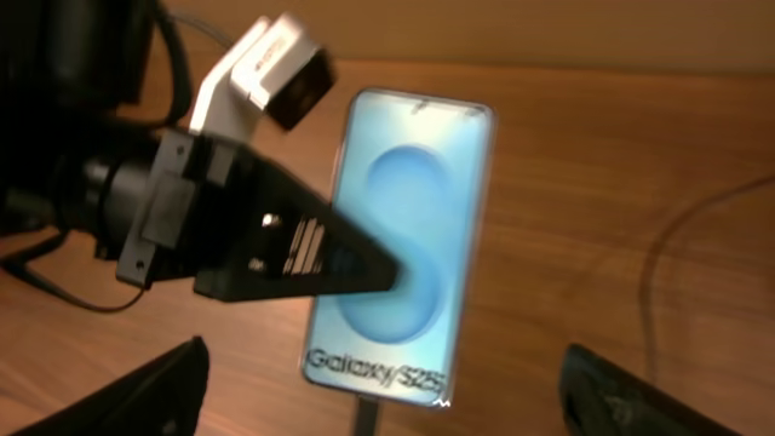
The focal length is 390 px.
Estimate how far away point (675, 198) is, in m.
0.417
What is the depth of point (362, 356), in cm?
18.4
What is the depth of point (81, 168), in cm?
17.1
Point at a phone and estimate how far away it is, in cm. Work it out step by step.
Position in the image: (412, 182)
Edge pixels: (374, 395), (423, 96)
Size in pixels = √((423 − 374)² + (395 − 96)²) = 303 px
Physical size ≈ 14.0 cm
Distance from the camera = focal length × physical size ÷ size in pixels = 390 × 14.0 ÷ 303 = 18.0 cm
